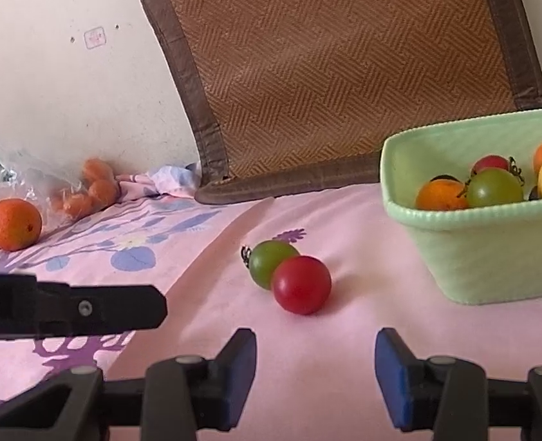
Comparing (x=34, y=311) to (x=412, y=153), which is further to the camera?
(x=412, y=153)

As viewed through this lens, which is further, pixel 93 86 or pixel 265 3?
pixel 93 86

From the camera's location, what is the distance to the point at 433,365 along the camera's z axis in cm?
9.5

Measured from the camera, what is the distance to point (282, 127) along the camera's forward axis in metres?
0.525

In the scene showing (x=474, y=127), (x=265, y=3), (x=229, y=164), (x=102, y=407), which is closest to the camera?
(x=102, y=407)

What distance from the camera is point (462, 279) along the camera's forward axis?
0.197 m

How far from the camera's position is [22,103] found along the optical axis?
643mm

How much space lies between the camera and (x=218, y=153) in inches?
22.12

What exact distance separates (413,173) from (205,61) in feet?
1.027

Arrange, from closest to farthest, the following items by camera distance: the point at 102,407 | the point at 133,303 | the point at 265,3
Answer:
the point at 102,407 → the point at 133,303 → the point at 265,3

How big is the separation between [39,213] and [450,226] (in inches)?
19.38

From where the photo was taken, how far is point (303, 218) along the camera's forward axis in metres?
0.368

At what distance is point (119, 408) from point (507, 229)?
15.3 cm

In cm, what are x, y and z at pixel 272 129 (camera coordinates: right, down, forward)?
(0.1, -10.1, 53.0)

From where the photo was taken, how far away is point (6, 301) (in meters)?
0.123

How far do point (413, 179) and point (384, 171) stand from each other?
0.065 metres

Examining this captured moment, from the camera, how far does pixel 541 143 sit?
300mm

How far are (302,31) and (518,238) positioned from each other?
1.200 ft

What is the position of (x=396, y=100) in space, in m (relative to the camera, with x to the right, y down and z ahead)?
(0.126, -0.123, 0.468)

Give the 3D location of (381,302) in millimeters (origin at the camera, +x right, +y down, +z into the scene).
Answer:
(53, 40, 227)

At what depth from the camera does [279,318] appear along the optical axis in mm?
242

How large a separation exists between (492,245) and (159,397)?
14.9 cm

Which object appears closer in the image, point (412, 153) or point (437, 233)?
point (437, 233)
